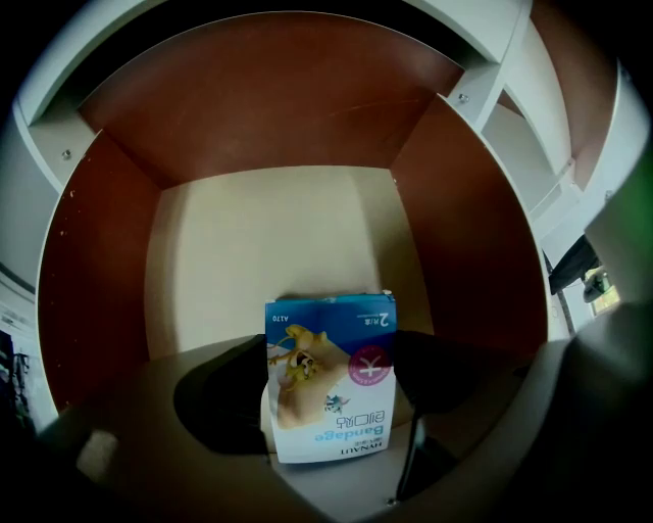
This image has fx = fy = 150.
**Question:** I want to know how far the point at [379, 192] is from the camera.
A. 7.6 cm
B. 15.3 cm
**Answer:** B

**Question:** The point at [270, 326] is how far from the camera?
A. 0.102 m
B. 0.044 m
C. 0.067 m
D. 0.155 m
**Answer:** A

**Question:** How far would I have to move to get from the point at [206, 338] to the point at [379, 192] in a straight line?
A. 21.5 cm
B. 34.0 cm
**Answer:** A

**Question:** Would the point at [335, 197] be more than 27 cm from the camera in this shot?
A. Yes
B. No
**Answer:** B

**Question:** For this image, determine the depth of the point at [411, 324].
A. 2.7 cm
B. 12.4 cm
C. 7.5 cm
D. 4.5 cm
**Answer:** B

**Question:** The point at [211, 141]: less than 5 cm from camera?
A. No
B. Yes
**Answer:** A

